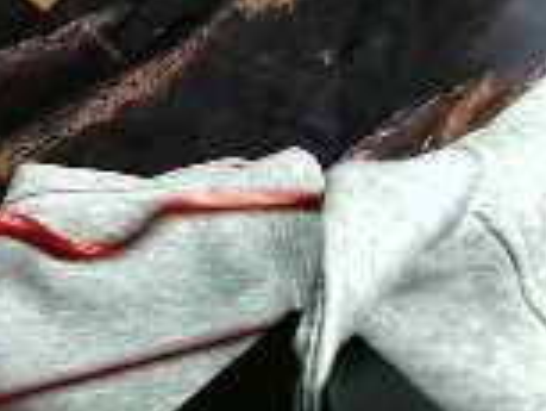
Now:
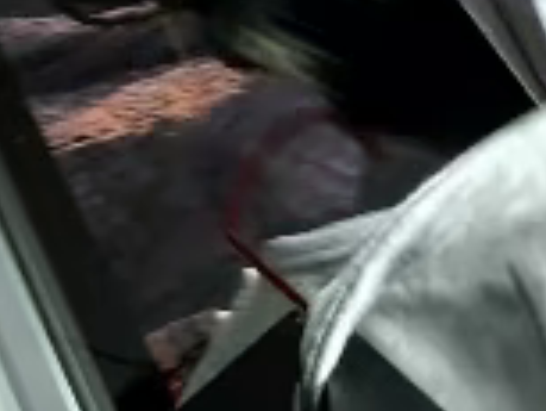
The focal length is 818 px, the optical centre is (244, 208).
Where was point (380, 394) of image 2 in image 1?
on the gripper
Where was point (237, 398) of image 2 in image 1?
on the gripper
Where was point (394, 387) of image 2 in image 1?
on the gripper
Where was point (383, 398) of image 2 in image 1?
on the gripper
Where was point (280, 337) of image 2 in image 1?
on the gripper
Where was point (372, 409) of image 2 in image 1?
on the gripper
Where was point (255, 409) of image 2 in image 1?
on the gripper
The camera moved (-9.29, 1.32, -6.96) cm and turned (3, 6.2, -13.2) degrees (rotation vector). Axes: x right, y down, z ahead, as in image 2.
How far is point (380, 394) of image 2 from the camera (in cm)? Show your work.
In image 1: it moves with the camera, so can't triangulate
Depth by eye ≈ 12.2 cm
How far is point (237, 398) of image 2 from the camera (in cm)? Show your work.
In image 1: it moves with the camera, so can't triangulate
Depth by eye ≈ 12.1 cm
